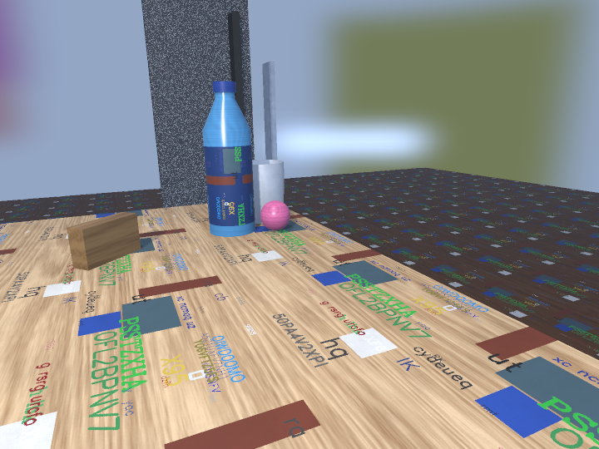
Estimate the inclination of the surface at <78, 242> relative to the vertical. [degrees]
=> 0
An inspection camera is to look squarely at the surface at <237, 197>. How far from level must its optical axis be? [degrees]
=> 0
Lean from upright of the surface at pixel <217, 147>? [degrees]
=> 1
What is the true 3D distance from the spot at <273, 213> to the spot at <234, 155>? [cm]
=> 9
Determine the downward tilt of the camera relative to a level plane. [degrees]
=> 15
